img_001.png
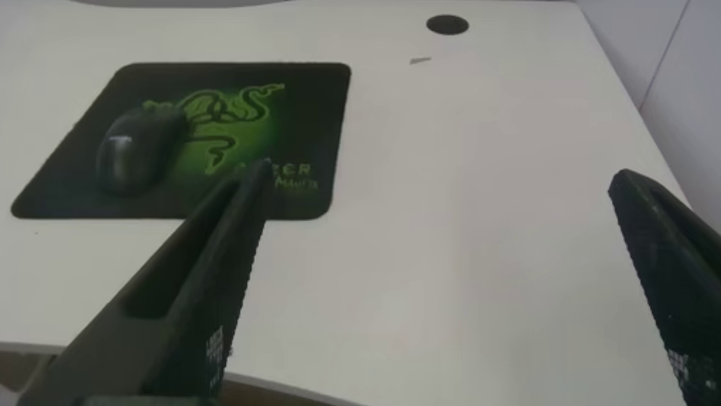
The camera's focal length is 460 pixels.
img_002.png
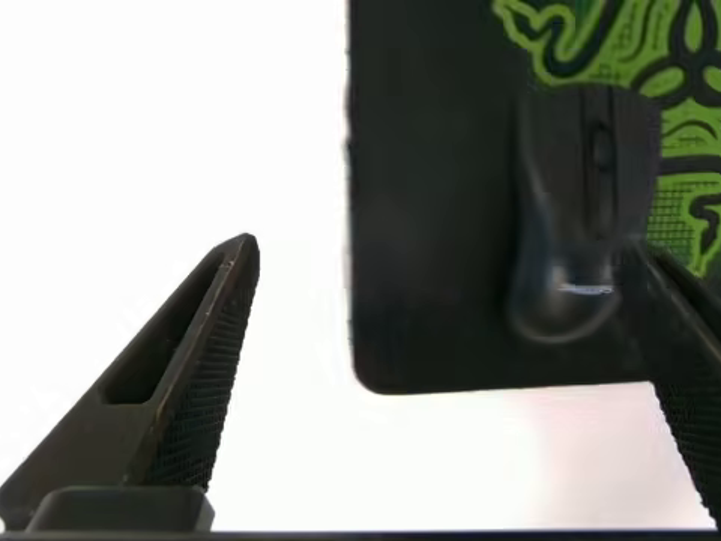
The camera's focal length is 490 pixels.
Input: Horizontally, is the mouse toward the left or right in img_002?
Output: right
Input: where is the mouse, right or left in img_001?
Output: left
